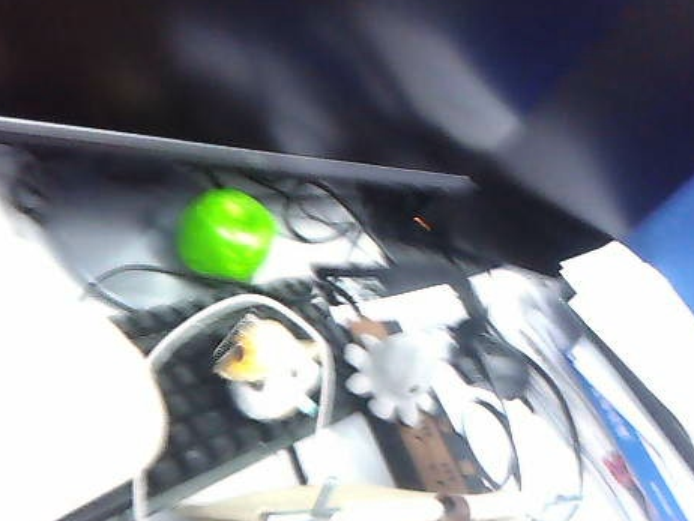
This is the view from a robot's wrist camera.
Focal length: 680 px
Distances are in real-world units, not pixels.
Between pixel x=511, y=189 and pixel x=75, y=448, the distance is 0.57m.
Measured from the camera, pixel x=481, y=454 is 0.67m away.
Pixel x=296, y=407 appears at a camera distance of 0.52m.
The camera sees pixel x=511, y=189 at a depth of 0.79m.
Looking through the camera, pixel x=661, y=283 is about 0.95m away.
